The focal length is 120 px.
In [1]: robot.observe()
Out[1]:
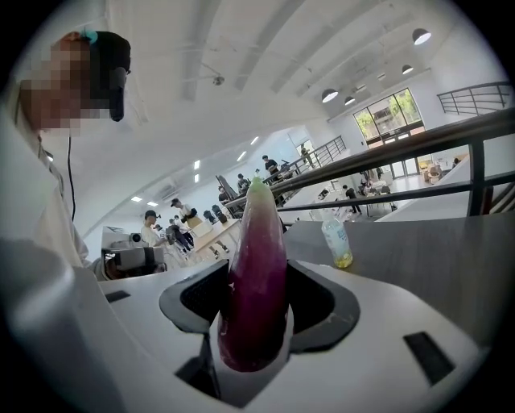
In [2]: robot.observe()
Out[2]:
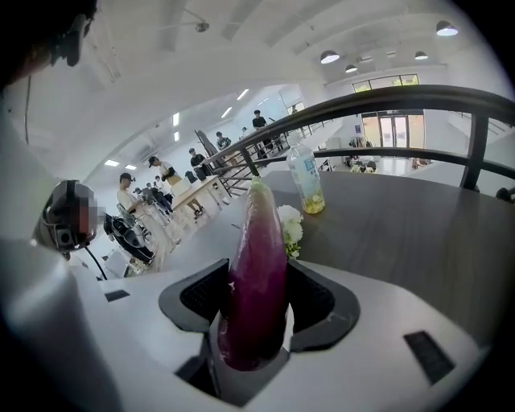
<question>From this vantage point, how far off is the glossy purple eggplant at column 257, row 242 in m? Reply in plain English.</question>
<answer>The depth of the glossy purple eggplant at column 257, row 242 is 0.08 m.</answer>
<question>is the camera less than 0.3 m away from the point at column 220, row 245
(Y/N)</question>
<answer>N</answer>
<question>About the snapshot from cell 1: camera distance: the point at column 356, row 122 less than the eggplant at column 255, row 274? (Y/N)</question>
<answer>N</answer>
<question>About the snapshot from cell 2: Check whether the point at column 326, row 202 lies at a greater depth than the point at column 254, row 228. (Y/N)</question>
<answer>Y</answer>
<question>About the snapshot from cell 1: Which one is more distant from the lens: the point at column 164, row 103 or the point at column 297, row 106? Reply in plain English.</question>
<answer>Depth comparison of the point at column 164, row 103 and the point at column 297, row 106: the farther is the point at column 297, row 106.</answer>
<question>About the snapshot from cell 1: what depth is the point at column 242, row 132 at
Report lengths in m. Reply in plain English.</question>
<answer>The range from the camera to the point at column 242, row 132 is 2.89 m.</answer>
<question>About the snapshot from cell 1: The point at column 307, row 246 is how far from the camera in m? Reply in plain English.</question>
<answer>The z-distance from the camera to the point at column 307, row 246 is 0.53 m.</answer>
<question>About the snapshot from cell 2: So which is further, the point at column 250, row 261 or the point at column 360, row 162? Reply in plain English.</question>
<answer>Ranking the point at column 250, row 261 and the point at column 360, row 162 by depth, the farther comes out as the point at column 360, row 162.</answer>
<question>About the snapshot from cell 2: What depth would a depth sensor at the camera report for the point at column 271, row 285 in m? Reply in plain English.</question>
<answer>Relative to the camera, the point at column 271, row 285 sits at a depth of 0.07 m.</answer>
